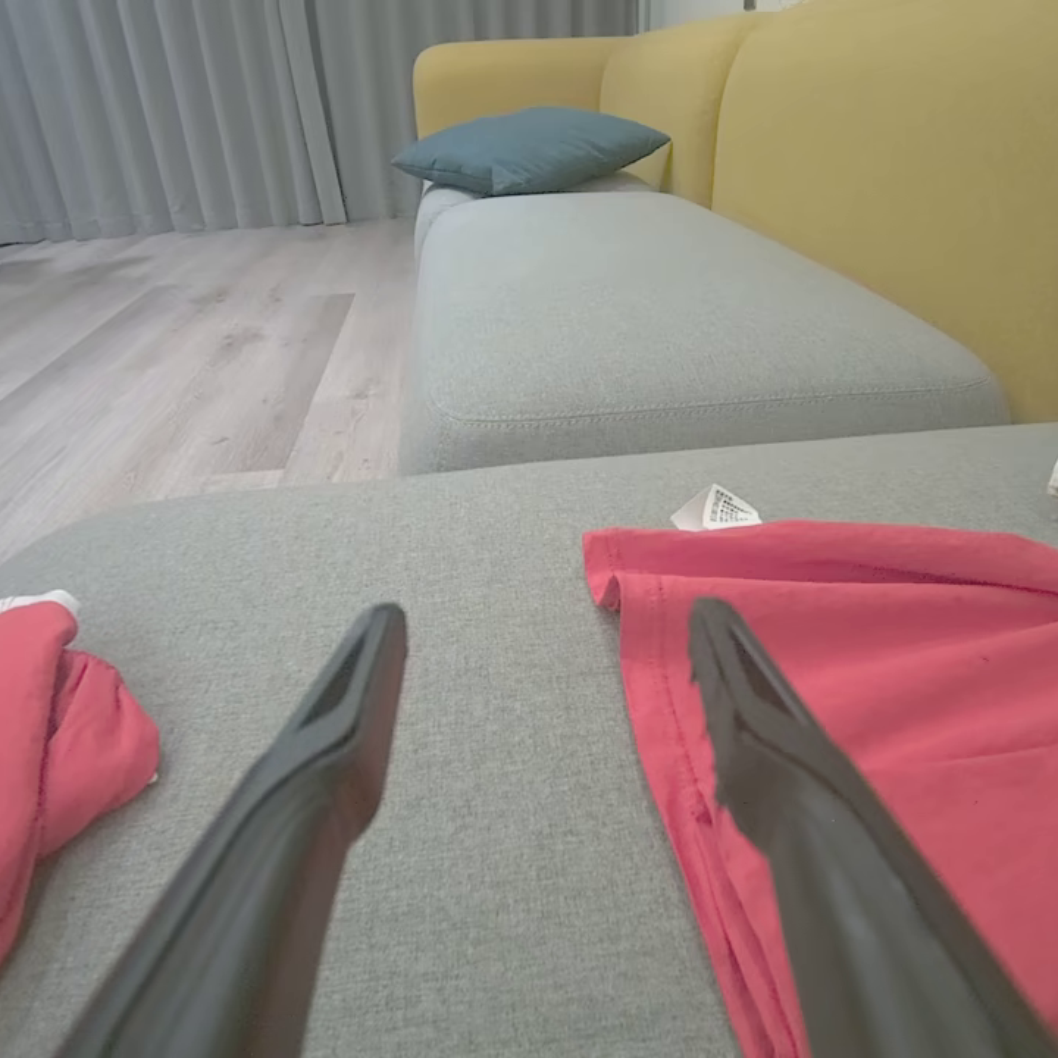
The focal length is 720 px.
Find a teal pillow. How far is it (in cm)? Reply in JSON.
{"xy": [526, 152], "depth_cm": 152.0}
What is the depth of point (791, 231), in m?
1.148
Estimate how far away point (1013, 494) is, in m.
0.374
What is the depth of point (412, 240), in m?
2.955
